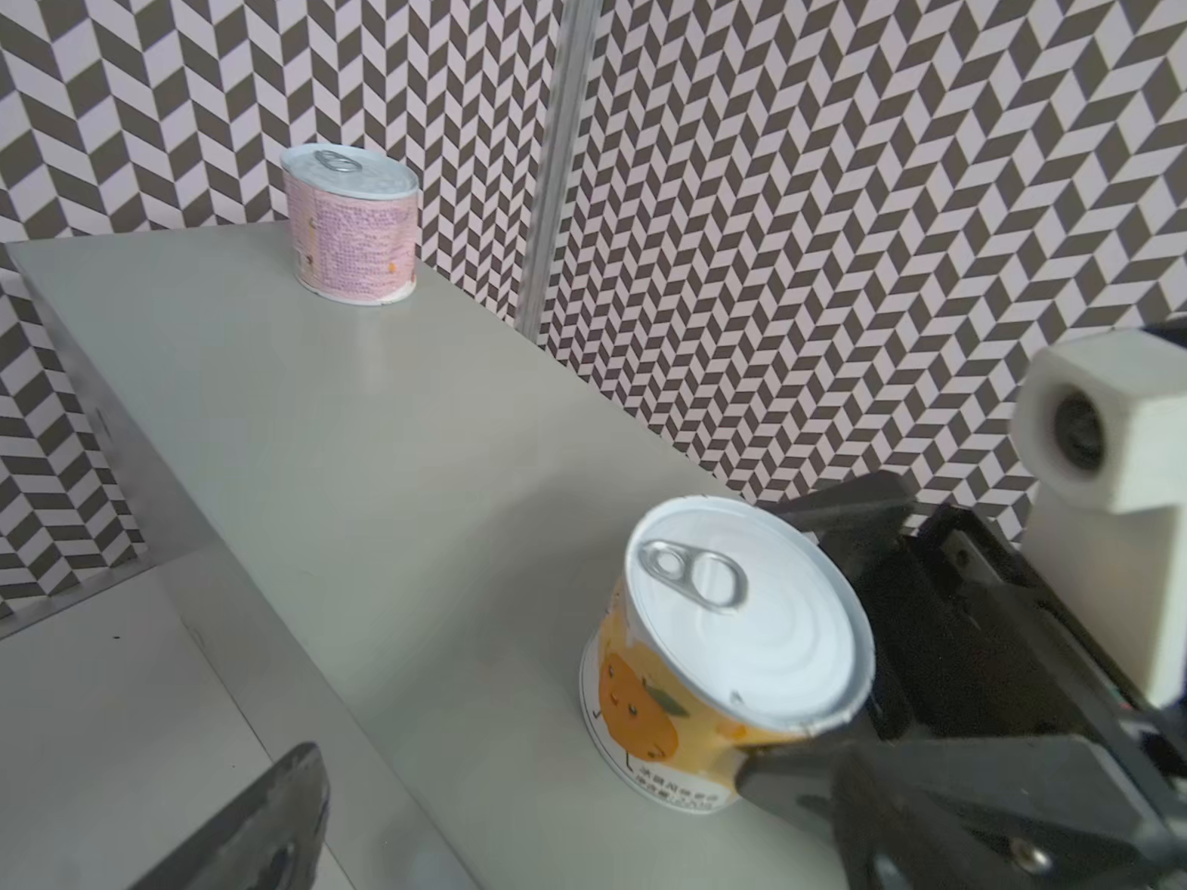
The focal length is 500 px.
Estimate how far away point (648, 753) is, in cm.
14.9
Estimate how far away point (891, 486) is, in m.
0.186
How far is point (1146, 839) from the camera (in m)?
0.104
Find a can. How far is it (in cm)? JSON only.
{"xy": [727, 661], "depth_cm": 13.0}
